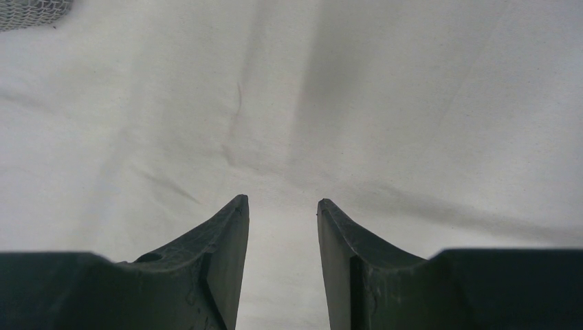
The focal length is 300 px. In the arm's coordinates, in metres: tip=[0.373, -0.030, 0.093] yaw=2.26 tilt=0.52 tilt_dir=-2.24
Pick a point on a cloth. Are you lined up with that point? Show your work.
Cloth: pixel (393, 106)
Spot straight below the gripper: (295, 155)
Error right in the image ≈ 0.066 m
Error up in the image ≈ 0.038 m
Image right, in the arm's axes = (cos(yaw), sin(yaw)) = (cos(2.26), sin(2.26)) = (-0.636, 0.772)
Image up, in the arm's axes = (-sin(yaw), cos(yaw)) = (-0.772, -0.636)
Move = error right × image right + error up × image up = 0.066 × (-0.636, 0.772) + 0.038 × (-0.772, -0.636) = (-0.071, 0.027) m
Target = tip + move = (0.373, -0.030) + (-0.071, 0.027) = (0.302, -0.003) m
Length of the move = √((-0.071)² + 0.027²) = 0.076 m
Lined up (within 0.02 m)? 0.076 ≥ 0.02, so no
